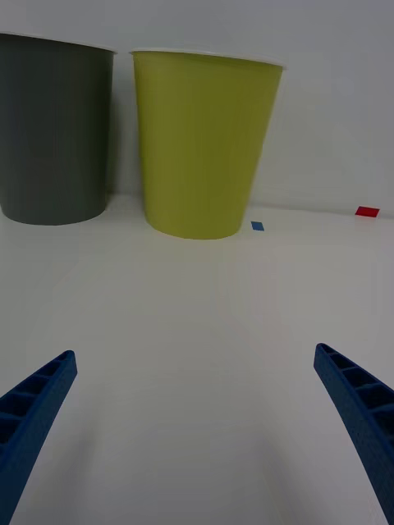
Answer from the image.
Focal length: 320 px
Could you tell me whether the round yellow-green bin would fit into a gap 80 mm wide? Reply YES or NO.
NO.
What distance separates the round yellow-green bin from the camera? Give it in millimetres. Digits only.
400
